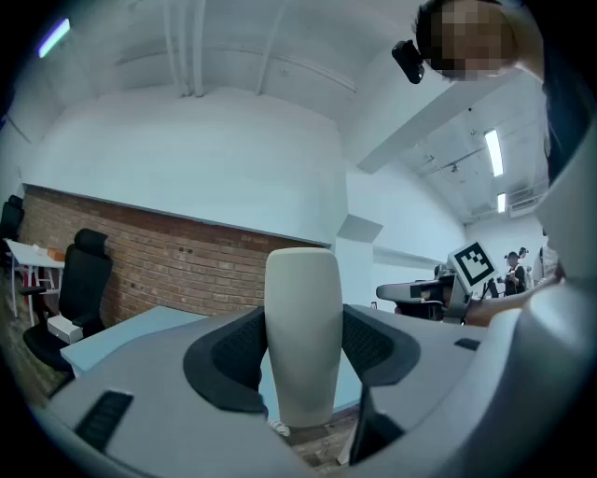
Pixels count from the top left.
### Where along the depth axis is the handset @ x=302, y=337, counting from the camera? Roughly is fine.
About 4 inches.

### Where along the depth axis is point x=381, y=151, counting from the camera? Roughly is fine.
About 38 inches.

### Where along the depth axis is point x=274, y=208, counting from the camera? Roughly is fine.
About 40 inches.

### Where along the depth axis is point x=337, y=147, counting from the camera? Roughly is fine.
About 56 inches.

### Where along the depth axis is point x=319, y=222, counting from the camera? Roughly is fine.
About 45 inches.

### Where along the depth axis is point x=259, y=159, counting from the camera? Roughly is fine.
About 42 inches.

